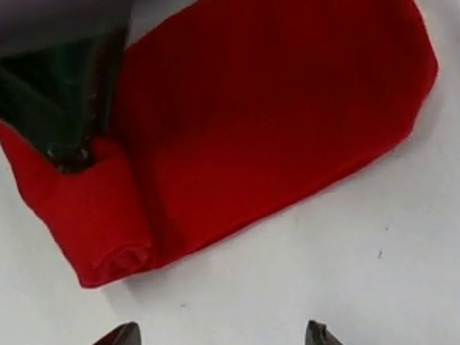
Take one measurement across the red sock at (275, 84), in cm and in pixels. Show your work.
Physical size ≈ 15.4 cm
Endpoints: (45, 222), (413, 2)
Size in the image = √((413 − 45)² + (222 − 2)²) = 429 px
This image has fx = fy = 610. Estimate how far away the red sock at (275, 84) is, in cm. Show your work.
Depth = focal length × physical size / size in the image = 610 × 15.4 / 429 = 21.9 cm
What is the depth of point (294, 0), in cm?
22.0
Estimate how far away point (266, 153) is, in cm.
23.0
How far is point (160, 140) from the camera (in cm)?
23.6
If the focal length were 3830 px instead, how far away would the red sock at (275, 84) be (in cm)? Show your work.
Depth = focal length × physical size / size in the image = 3830 × 15.4 / 429 = 137.5 cm
